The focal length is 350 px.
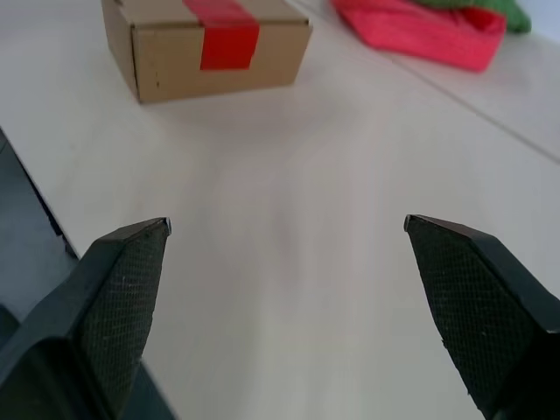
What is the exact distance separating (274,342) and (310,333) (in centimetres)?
2.0

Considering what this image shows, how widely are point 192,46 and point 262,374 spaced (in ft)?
0.706

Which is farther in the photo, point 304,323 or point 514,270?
point 304,323

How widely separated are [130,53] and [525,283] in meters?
0.254

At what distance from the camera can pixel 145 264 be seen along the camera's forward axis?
84mm

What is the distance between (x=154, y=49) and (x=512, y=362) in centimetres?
25.0

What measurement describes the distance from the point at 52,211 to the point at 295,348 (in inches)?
6.13

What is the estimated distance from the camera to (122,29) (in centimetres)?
23.3

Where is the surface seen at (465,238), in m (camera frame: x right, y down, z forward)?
(0.043, 0.006, 0.076)

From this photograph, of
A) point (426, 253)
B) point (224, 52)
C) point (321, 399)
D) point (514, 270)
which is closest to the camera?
point (514, 270)

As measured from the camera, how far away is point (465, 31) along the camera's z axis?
1.392ft

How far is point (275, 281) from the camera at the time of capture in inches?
7.66

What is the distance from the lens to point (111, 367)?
6.4cm

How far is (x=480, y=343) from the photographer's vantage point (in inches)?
2.71

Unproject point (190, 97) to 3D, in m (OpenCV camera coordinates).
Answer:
(-0.066, -0.089, 0.271)

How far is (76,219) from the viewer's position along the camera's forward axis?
0.640 ft

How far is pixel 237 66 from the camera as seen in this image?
0.271 m

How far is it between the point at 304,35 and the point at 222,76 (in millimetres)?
76

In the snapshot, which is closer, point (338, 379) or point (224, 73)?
point (338, 379)

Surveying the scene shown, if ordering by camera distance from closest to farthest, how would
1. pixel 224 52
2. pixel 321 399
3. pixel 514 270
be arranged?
pixel 514 270 < pixel 321 399 < pixel 224 52

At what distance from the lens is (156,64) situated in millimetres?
239

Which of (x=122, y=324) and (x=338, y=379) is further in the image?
(x=338, y=379)

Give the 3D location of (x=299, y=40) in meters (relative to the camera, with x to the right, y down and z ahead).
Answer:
(0.022, -0.139, 0.281)
